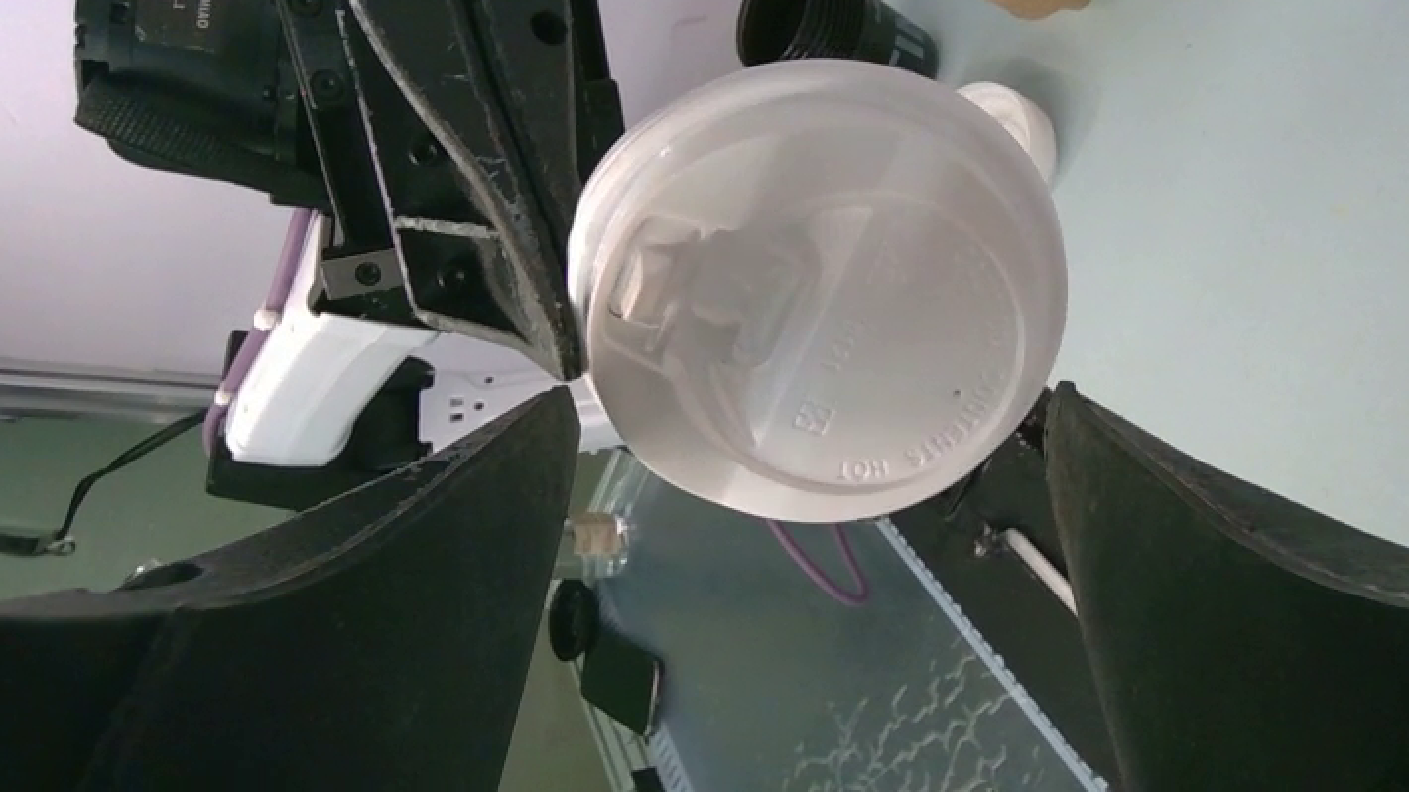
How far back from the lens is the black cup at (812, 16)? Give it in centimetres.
56.8 cm
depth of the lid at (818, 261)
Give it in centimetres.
14.2 cm
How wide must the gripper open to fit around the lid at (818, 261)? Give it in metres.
0.082 m
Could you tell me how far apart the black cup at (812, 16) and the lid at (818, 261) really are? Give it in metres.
0.466 m
